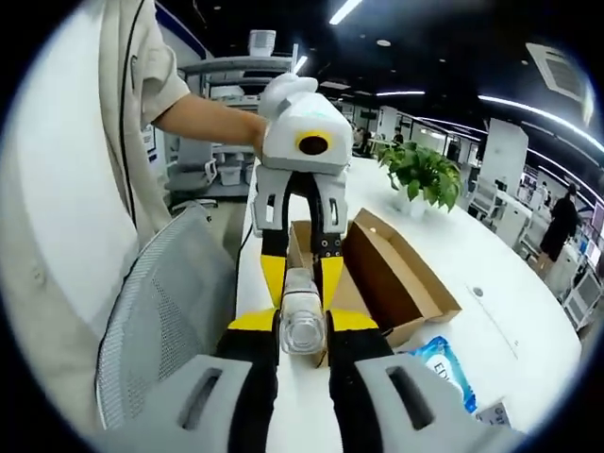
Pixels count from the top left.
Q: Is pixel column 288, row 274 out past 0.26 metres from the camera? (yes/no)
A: no
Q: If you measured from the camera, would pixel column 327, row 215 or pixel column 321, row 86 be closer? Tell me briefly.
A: Going with pixel column 327, row 215.
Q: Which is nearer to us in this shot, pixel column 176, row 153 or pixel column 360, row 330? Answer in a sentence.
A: Pretty sure it's pixel column 360, row 330.
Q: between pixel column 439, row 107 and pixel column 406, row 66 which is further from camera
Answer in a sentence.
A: Pixel column 439, row 107 is farther.
